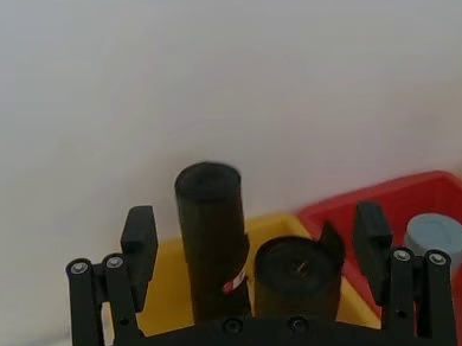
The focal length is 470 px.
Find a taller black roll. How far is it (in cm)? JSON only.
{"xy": [207, 188], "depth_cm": 31.6}
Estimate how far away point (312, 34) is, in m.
0.359
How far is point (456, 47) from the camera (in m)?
0.432
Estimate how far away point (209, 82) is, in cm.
33.9
